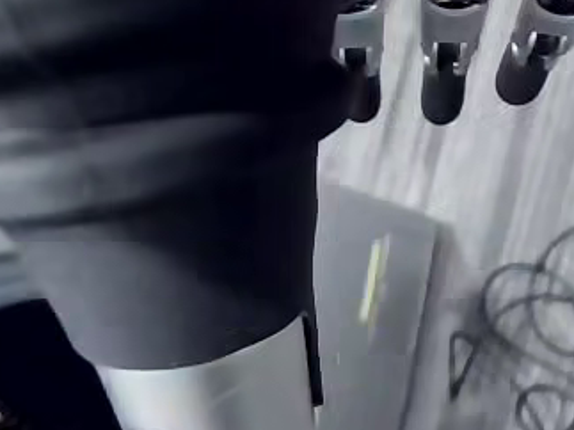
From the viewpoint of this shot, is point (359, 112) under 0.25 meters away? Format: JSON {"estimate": true}
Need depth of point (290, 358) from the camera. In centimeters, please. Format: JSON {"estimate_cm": 7.6}
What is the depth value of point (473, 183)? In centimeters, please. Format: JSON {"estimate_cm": 69.3}
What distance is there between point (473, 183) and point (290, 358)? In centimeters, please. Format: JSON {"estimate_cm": 66.8}
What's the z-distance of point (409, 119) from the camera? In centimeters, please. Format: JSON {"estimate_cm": 78.7}
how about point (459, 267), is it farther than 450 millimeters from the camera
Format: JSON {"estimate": true}
